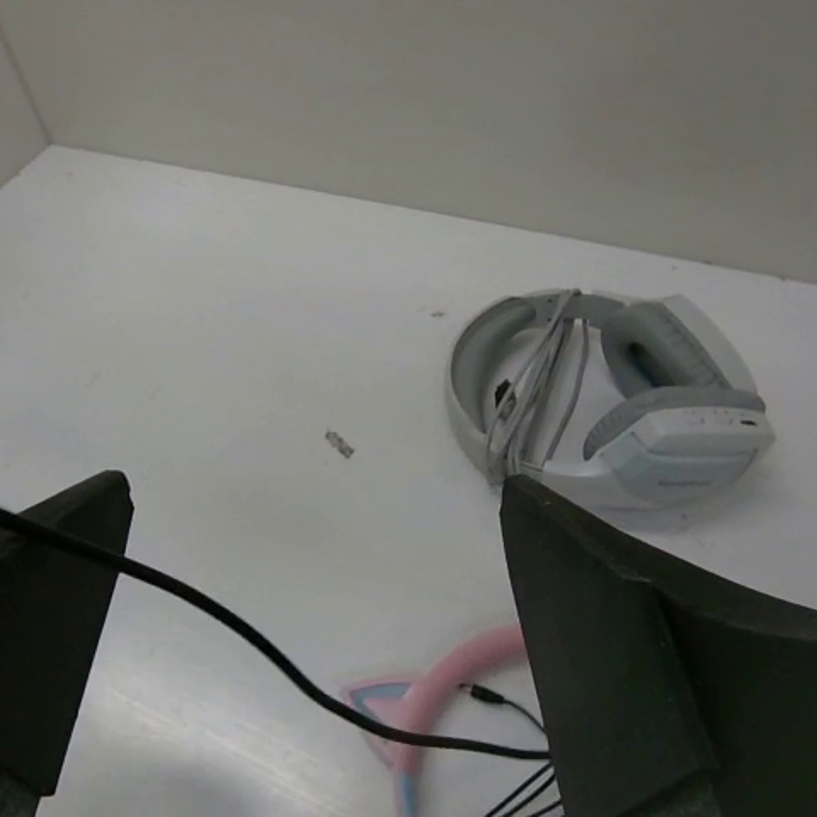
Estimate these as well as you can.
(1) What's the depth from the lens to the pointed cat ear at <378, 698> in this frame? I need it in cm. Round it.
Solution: 39 cm.
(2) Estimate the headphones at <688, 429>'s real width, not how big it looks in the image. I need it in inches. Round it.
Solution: 8 in.
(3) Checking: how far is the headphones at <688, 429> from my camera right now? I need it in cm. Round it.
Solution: 41 cm.
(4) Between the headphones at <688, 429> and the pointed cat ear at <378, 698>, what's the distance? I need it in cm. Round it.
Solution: 25 cm.
